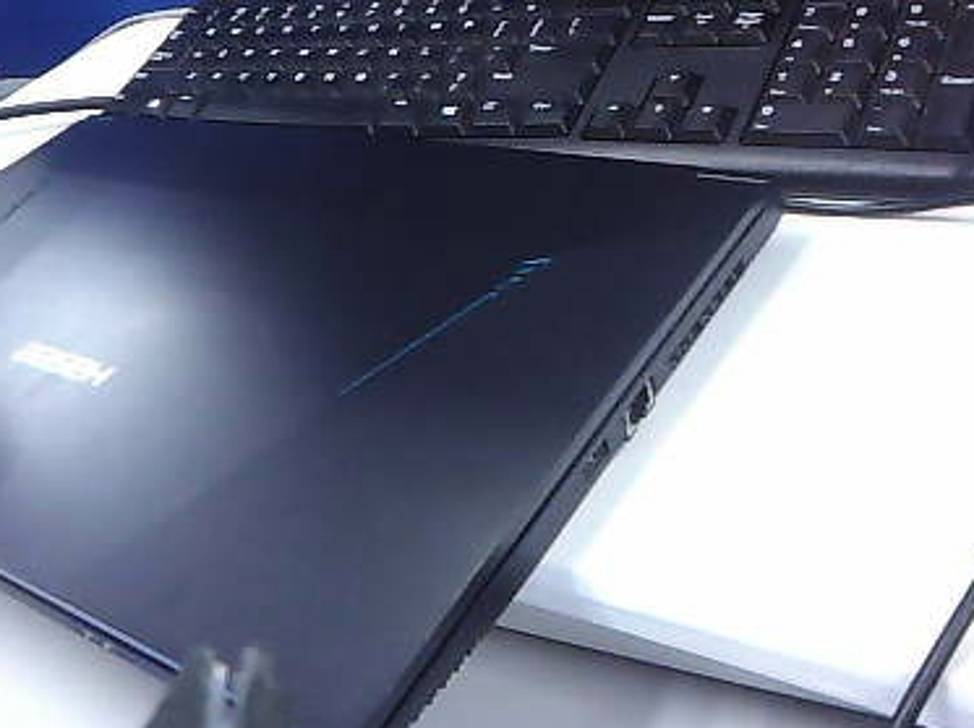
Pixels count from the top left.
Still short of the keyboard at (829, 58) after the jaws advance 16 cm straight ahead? Yes
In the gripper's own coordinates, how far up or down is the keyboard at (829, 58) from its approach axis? 10.7 cm down
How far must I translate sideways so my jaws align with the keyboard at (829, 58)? 18.8 cm to the right
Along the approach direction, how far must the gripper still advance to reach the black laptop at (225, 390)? Approximately 21.9 cm
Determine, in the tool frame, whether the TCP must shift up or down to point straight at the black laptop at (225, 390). Down
